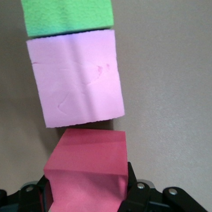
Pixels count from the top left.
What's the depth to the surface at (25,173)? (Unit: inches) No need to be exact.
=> 8 in
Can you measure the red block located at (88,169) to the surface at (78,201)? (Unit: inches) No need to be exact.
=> 1 in
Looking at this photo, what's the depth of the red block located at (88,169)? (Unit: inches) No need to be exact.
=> 4 in
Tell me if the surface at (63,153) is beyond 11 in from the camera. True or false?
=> false
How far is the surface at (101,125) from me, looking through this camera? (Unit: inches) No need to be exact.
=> 8 in
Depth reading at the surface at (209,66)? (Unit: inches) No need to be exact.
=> 7 in
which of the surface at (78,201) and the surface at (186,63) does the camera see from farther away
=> the surface at (186,63)
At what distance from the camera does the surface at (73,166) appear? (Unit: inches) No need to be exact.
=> 5 in
